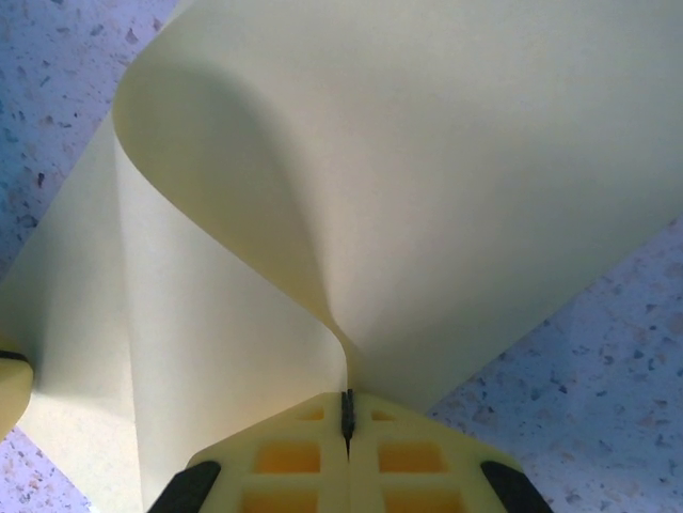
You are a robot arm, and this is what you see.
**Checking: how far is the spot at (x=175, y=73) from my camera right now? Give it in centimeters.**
8.9 cm.

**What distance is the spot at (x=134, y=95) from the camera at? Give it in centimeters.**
9.2 cm.

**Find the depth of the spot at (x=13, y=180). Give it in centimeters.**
10.6 cm.

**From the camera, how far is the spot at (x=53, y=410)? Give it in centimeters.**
11.8 cm.

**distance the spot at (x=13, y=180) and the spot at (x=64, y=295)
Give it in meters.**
0.032 m.

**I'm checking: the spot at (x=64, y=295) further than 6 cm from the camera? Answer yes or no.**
Yes.

